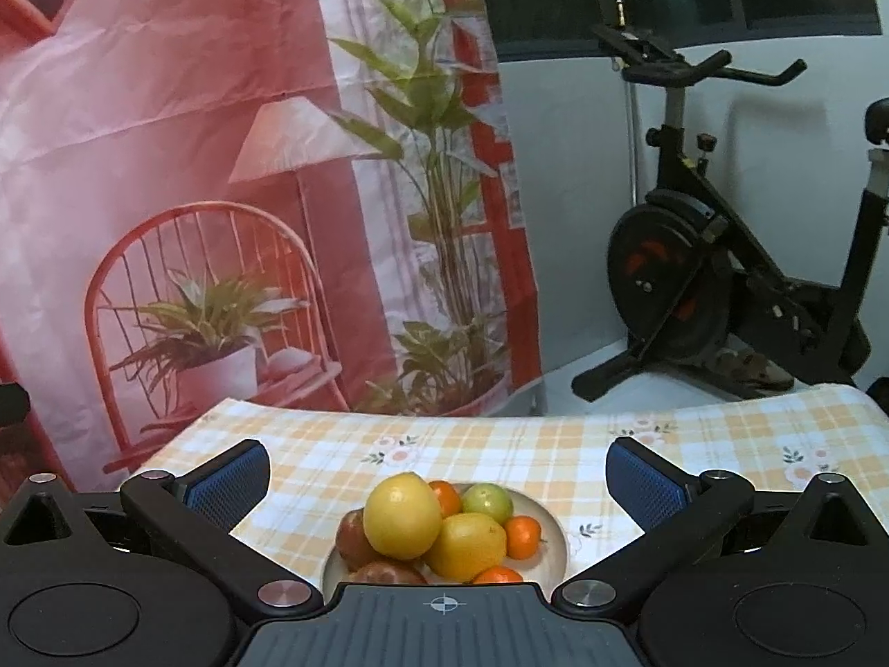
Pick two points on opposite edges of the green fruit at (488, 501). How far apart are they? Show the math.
Real size ≈ 4.4 cm
Edges: (463, 492), (513, 510)
Size in pixels = √((513 - 463)² + (510 - 492)²) = 53 px
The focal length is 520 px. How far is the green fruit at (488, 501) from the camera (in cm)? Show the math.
Distance from the camera = focal length × real size / size in pixels = 520 × 4.4 / 53 = 43.2 cm
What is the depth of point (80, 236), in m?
0.617
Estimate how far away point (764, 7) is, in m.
1.080
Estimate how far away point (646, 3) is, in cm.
144.8
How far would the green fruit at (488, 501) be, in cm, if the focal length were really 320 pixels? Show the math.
Distance from the camera = focal length × real size / size in pixels = 320 × 4.4 / 53 = 26.6 cm
